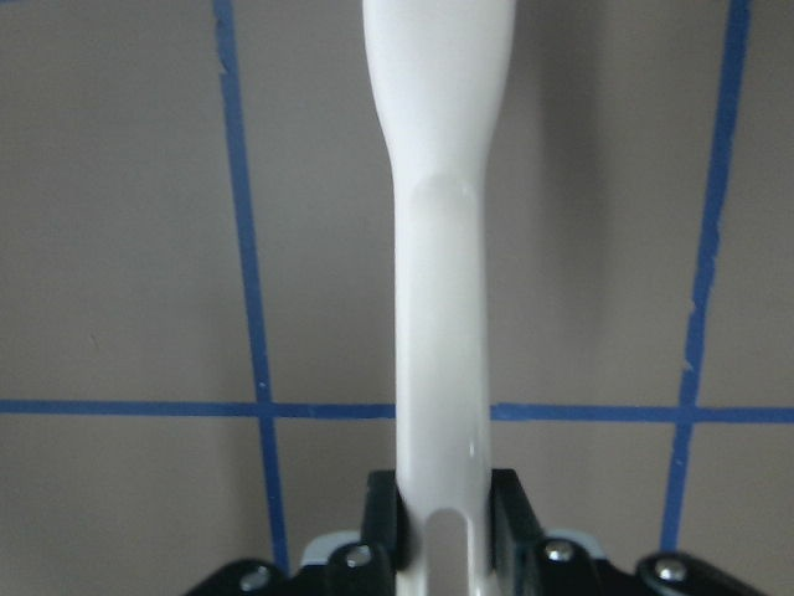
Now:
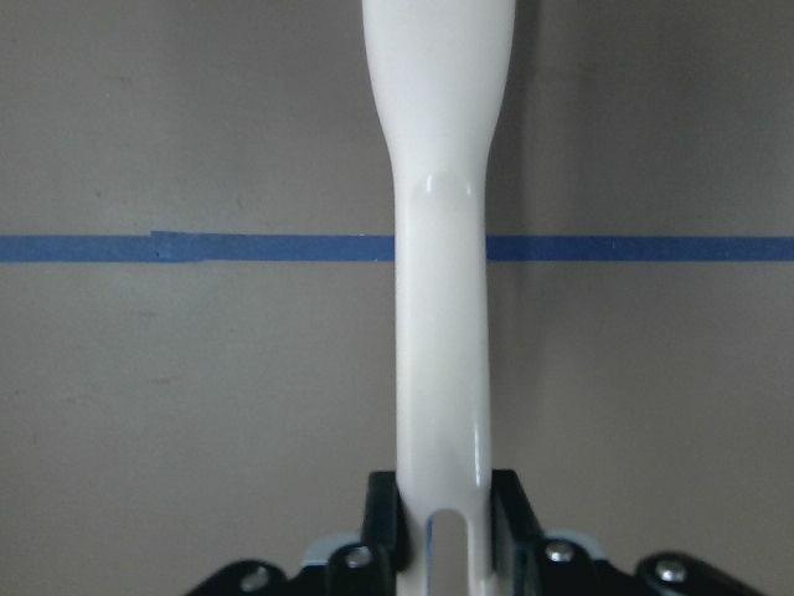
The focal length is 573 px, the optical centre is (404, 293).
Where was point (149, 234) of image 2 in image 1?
[502, 405]
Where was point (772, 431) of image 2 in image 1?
out of view
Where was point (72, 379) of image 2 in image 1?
hidden
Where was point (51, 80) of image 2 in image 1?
hidden
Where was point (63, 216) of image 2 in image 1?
hidden
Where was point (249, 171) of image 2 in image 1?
[571, 369]
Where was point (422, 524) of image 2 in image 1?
moved
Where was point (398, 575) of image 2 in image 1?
moved
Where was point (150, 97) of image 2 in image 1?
[512, 327]
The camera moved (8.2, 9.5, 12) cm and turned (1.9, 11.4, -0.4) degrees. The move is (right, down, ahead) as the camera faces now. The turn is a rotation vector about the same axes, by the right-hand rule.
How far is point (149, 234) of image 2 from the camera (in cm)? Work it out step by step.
Same point in image 1: (502, 405)
Lens distortion: small
Without the rotation = (502, 405) rotated by (-1.9, -11.4, 0.4) degrees = (386, 424)
Shift in x = 386 - 149 = 237 px
Pixels from centre = 386 - 404 = -18 px
Depth = (focal length · move right - pixels from centre · move ahead) / shift = (573 · 8.2 - (-18) · 12) / 237 = (4698.6 - (-216)) / 237 = 4914.6 / 237 = 20.7 cm
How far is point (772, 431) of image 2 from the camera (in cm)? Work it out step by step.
Same point in image 1: out of view, so can't triangulate
Depth by eye ≈ 24.9 cm
